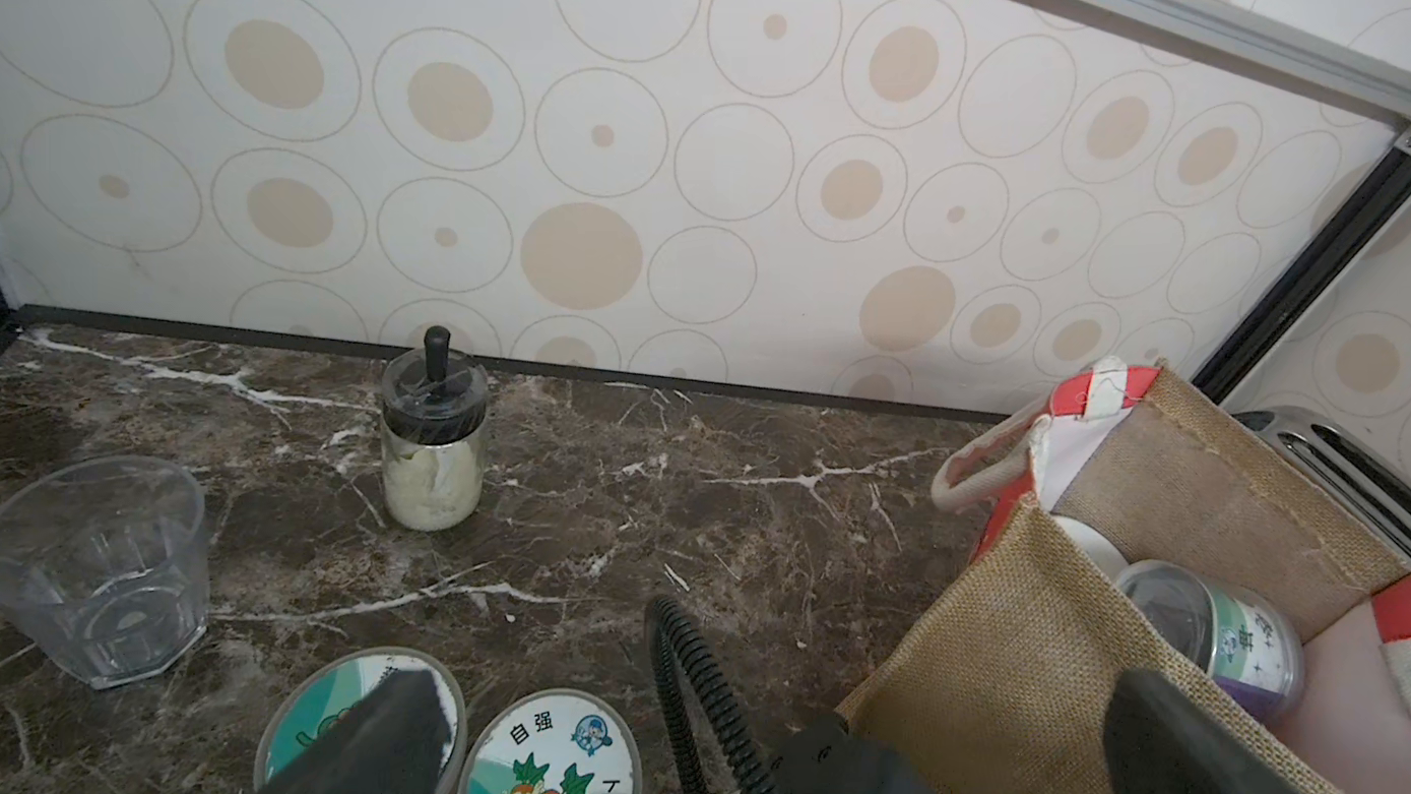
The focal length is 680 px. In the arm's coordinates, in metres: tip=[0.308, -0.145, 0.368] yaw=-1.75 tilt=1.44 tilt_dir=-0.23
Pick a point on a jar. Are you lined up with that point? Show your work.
Jar: pixel (431, 382)
Spot straight below the gripper: below the image
Gap right in the image ≈ -0.147 m
Gap up in the image ≈ 0.287 m
Image right, in the arm's axes = (cos(yaw), sin(yaw)) = (cos(-1.75), sin(-1.75)) = (-0.178, -0.984)
Image up, in the arm's axes = (-sin(yaw), cos(yaw)) = (0.984, -0.178)
Move = gap right × image right + gap up × image up = -0.147 × (-0.178, -0.984) + 0.287 × (0.984, -0.178) = (0.309, 0.094) m
Goal = tip + move = (0.308, -0.145) + (0.309, 0.094) = (0.617, -0.051) m
Distance to move = √(0.309² + 0.094²) = 0.323 m
Lined up (within 0.02 m)? 0.323 ≥ 0.02, so no
